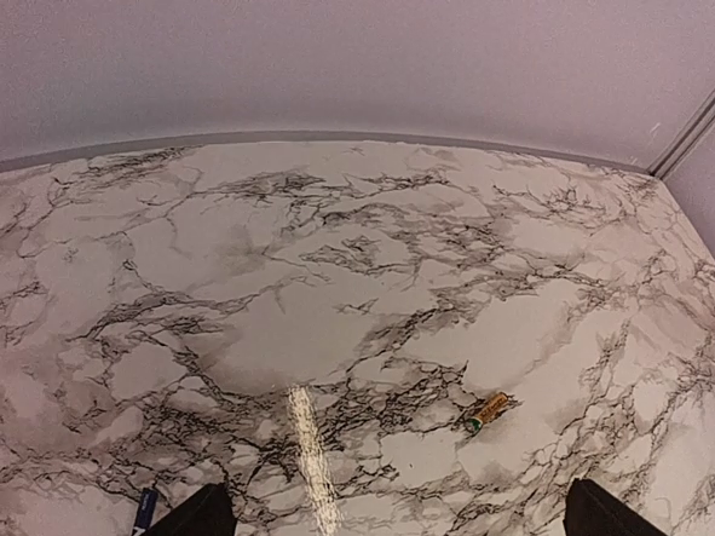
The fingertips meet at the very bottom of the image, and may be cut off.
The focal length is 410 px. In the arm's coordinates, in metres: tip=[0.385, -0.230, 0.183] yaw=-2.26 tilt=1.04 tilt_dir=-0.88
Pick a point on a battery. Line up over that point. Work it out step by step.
Battery: pixel (488, 411)
Spot straight below the gripper: (319, 528)
Error right in the image ≈ 0.123 m
Error up in the image ≈ 0.088 m
Image right, in the arm's axes = (cos(yaw), sin(yaw)) = (cos(-2.26), sin(-2.26)) = (-0.636, -0.772)
Image up, in the arm's axes = (-sin(yaw), cos(yaw)) = (0.772, -0.636)
Move = error right × image right + error up × image up = 0.123 × (-0.636, -0.772) + 0.088 × (0.772, -0.636) = (-0.010, -0.151) m
Goal = tip + move = (0.385, -0.230) + (-0.010, -0.151) = (0.375, -0.381) m
Length of the move = √((-0.010)² + (-0.151)²) = 0.151 m
Already lined up (within 0.02 m)? 0.151 ≥ 0.02, so no
